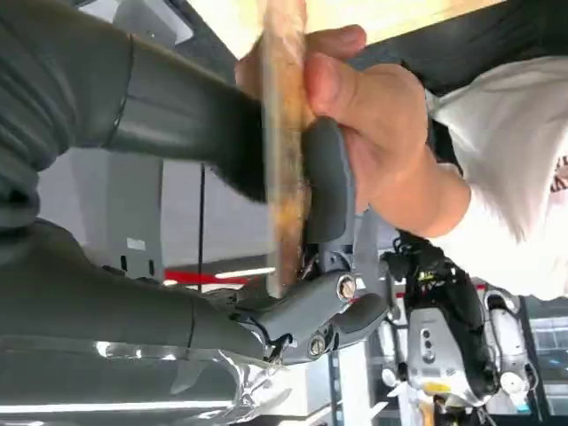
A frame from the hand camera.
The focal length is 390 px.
<question>I'd like the distance from the camera to the surface at x=213, y=62. Report lengths in meters. Just the number.</question>
<answer>1.79</answer>
<question>The surface at x=101, y=157 — depth (meters)? Just the number.</question>
<answer>1.19</answer>
<question>Am I right that the surface at x=91, y=216 is closer to the camera than the surface at x=449, y=305, or not?</question>
<answer>yes</answer>
<question>Find the depth of the surface at x=212, y=61. Report lengths in meters. Just the number.</question>
<answer>1.78</answer>
<question>Measure how far the surface at x=449, y=305 and the surface at x=101, y=157 are from each other. Report lengths in meters. Just the number.</question>
<answer>1.44</answer>
<question>How much deeper does the surface at x=489, y=293 sit in the image than the surface at x=95, y=160 (meters)? Just the number.</question>
<answer>0.26</answer>
